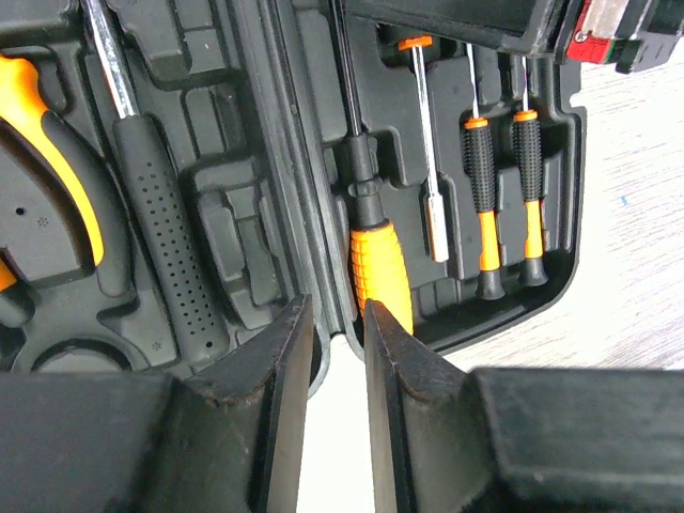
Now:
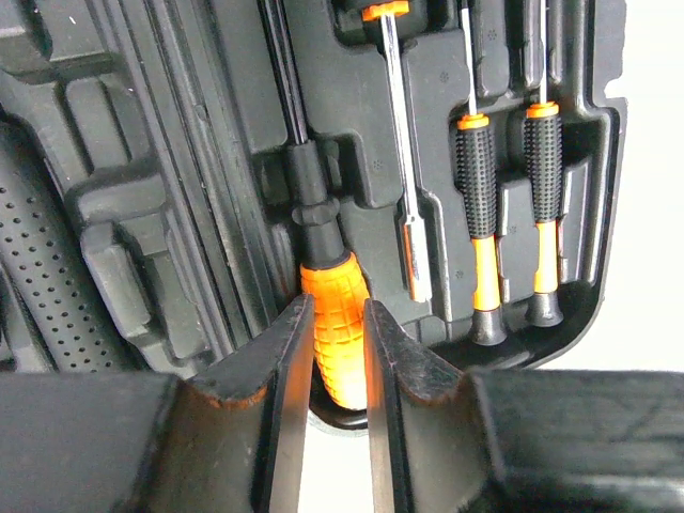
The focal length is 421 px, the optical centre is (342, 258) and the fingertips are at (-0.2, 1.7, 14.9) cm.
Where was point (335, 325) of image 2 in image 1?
[378, 275]
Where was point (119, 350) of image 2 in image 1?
[212, 296]
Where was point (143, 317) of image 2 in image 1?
[239, 265]
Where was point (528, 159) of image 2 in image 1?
[516, 152]
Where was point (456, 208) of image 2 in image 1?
[466, 188]
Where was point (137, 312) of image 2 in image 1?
[235, 260]
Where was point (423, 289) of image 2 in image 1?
[442, 251]
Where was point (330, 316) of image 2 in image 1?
[373, 268]
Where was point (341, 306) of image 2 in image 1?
[381, 261]
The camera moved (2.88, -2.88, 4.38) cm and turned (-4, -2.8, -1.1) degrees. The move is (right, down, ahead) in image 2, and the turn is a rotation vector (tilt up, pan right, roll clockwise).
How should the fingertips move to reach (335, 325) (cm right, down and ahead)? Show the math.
Same point in image 1: (378, 275)
Lens distortion: small
Without the rotation = (378, 275) rotated by (4, 2.8, 1.1) degrees = (399, 246)
Shift in y = 246 - 325 = -79 px
Pixels from centre = 246 - 258 = -12 px
Depth = (focal length × move down - pixels from centre × move ahead) / shift = (421 × (-2.88) - (-12) × 4.38) / (-79) = (-1212.48 - (-52.56)) / (-79) = -1159.92 / (-79) = 14.7 cm
Right of the camera = (x - centre x) × depth / focal length = (335 - 342) × 14.7 / 421 = -0.2 cm
Down from the camera = (y - centre y) × depth / focal length = (325 - 258) × 14.7 / 421 = 2.3 cm
Offset = (right, down, depth) - fingertips = (-0.2, 2.3, 14.7) - (-0.2, 1.7, 14.9) = (0.0, 0.6, -0.2) cm
Between the fingers? yes
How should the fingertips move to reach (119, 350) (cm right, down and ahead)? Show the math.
Same point in image 1: (212, 296)
Lens distortion: small
Without the rotation = (212, 296) rotated by (4, 2.8, 1.1) degrees = (234, 264)
Shift in x = 234 - 119 = 115 px
Pixels from centre = 234 - 342 = -108 px
Depth = (focal length × move right - pixels from centre × move ahead) / shift = (421 × 2.88 - (-108) × 4.38) / 115 = (1212.48 - (-473.04)) / 115 = 1685.52 / 115 = 14.7 cm
Right of the camera = (x - centre x) × depth / focal length = (119 - 342) × 14.7 / 421 = -7.8 cm
Down from the camera = (y - centre y) × depth / focal length = (350 - 258) × 14.7 / 421 = 3.2 cm
Offset = (right, down, depth) - fingertips = (-7.8, 3.2, 14.7) - (-0.2, 1.7, 14.9) = (-7.6, 1.5, -0.2) cm
Between the fingers? no
